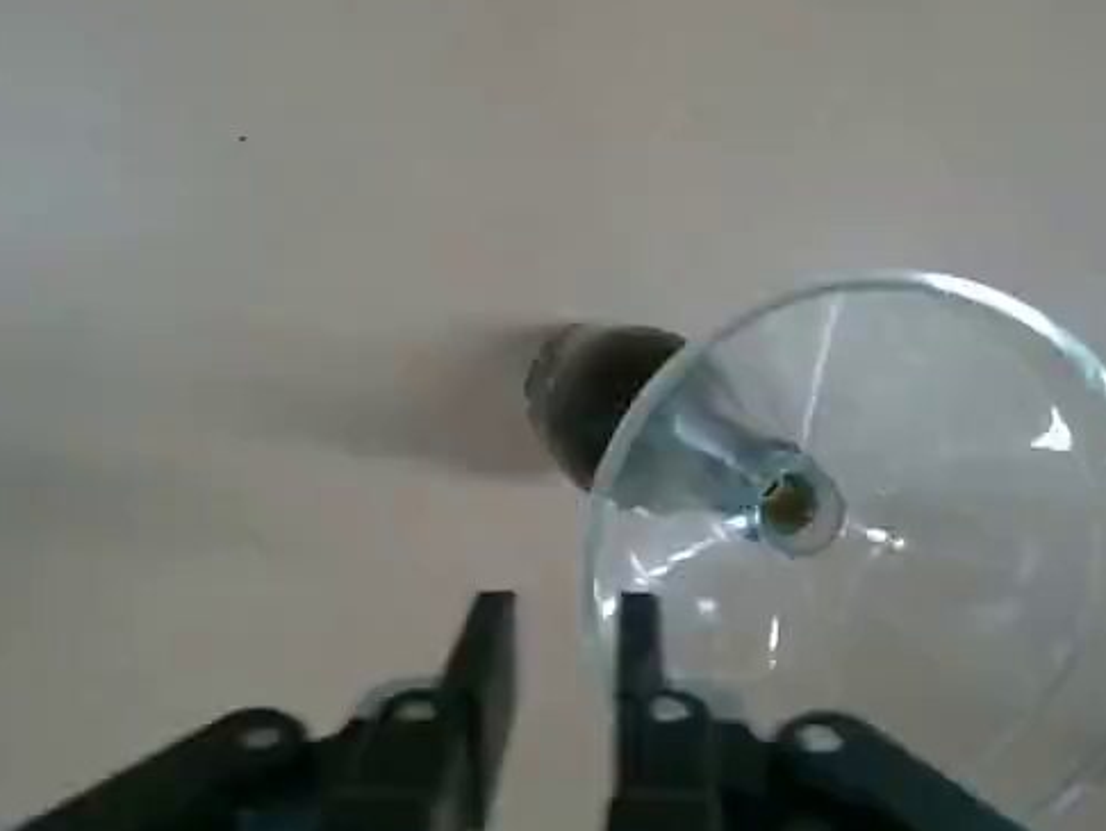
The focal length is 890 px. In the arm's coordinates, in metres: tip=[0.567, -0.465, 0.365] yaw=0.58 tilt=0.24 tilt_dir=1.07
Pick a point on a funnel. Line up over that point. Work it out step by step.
Funnel: pixel (888, 527)
Spot straight below the gripper: (479, 431)
Offset right in the image ≈ 0.102 m
Offset up in the image ≈ 0.000 m
Image right, in the arm's axes = (cos(yaw), sin(yaw)) = (cos(0.58), sin(0.58)) = (0.836, 0.548)
Image up, in the arm's axes = (-sin(yaw), cos(yaw)) = (-0.548, 0.836)
Move = offset right × image right + offset up × image up = 0.102 × (0.836, 0.548) + 0.000 × (-0.548, 0.836) = (0.085, 0.056) m
New position = tip + move = (0.567, -0.465) + (0.085, 0.056) = (0.652, -0.409) m
Distance to move = √(0.085² + 0.056²) = 0.102 m
Lined up before the move (within 0.02 m)? 0.102 ≥ 0.02, so no
